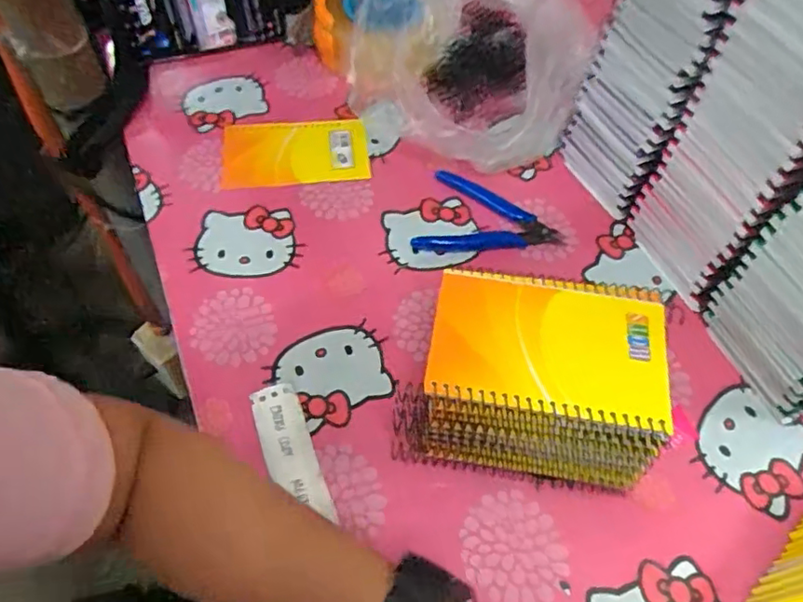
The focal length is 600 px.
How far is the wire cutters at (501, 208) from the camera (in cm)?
51.0
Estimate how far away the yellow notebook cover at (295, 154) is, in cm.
55.1
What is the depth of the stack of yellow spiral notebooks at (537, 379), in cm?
37.6
